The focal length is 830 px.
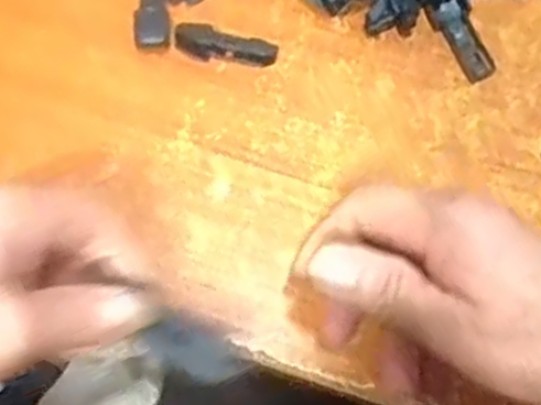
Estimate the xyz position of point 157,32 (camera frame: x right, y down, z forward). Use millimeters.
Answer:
(-57, -85, 415)

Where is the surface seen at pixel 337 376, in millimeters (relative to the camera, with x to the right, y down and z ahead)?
(30, 78, 368)

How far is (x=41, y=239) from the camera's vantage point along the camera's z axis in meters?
0.291

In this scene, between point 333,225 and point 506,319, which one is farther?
point 333,225

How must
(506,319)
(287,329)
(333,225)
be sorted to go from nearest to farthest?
(506,319)
(333,225)
(287,329)

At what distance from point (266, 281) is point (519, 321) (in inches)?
5.51

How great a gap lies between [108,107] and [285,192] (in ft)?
0.316

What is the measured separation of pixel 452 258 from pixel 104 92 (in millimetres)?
203

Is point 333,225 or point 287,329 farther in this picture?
point 287,329

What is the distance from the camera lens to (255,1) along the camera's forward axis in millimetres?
428

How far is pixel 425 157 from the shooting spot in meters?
0.404

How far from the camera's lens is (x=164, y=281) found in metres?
0.380

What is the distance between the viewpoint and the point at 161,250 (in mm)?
385

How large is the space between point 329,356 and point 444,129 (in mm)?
127

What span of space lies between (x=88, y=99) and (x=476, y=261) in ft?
0.704

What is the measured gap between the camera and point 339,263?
0.294m

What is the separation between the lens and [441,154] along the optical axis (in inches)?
15.93

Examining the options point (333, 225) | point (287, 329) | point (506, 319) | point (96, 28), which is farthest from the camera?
point (96, 28)

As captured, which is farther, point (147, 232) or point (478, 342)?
point (147, 232)

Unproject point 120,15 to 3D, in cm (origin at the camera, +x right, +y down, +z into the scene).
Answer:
(-7.6, -9.4, 41.7)

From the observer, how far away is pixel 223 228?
1.280 feet

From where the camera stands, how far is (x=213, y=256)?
1.263 feet

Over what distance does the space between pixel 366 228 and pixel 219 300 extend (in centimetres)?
9.7
